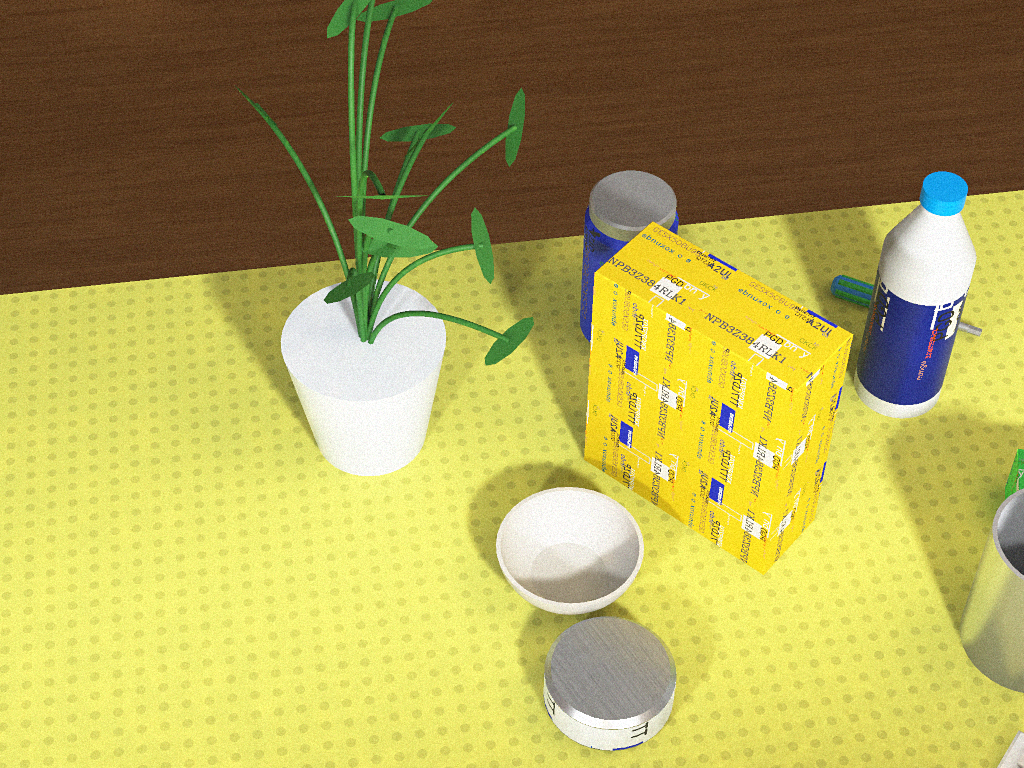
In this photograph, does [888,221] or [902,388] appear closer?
[902,388]

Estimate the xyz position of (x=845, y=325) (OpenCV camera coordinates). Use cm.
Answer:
(25.7, -4.5, 145.3)

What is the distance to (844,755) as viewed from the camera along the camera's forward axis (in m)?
1.207

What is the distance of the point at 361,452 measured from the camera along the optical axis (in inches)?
52.16

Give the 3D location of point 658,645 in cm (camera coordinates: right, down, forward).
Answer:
(9.5, 16.9, 121.9)

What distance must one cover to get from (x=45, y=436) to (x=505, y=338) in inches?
15.06

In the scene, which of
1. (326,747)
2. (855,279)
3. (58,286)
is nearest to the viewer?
(326,747)

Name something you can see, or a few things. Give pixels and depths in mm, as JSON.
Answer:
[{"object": "can", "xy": [609, 683], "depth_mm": 1200}, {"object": "box", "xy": [711, 394], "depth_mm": 1212}]

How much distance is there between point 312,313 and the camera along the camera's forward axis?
131.8 centimetres

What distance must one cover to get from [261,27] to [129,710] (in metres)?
1.982

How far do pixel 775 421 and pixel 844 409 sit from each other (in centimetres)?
22.8

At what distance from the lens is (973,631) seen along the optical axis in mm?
1238

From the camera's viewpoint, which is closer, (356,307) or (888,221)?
(356,307)

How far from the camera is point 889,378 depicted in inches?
53.72

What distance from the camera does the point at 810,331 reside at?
118.4 cm

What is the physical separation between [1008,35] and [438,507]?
6.593 ft

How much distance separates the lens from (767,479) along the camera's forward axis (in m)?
1.227

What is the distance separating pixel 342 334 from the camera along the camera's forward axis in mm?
1305
